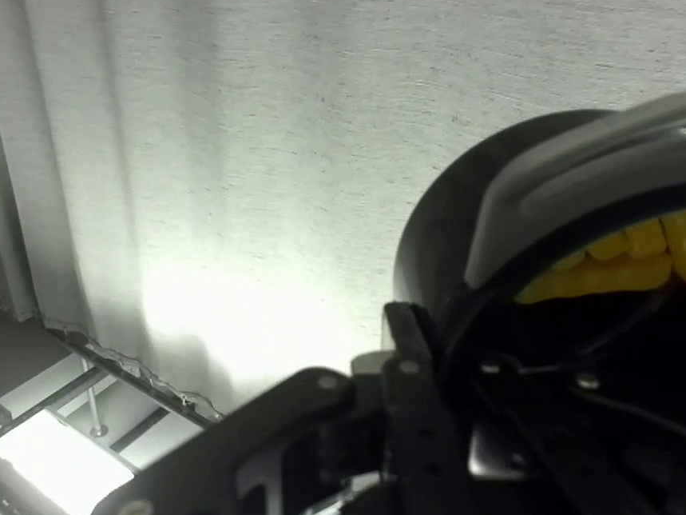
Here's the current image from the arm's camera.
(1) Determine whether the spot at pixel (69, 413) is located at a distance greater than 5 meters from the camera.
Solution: No.
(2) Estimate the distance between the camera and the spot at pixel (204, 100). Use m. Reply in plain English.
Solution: I'd say 1.23 meters.
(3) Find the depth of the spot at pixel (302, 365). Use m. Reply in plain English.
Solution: It's about 1.38 meters away.
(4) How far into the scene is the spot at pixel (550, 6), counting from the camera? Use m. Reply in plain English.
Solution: Estimated at 0.78 meters.
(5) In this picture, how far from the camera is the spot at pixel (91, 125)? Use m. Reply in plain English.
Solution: Looks like 1.54 meters.
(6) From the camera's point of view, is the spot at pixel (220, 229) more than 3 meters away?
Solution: No.
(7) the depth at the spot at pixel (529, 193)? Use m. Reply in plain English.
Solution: Close to 0.14 meters.
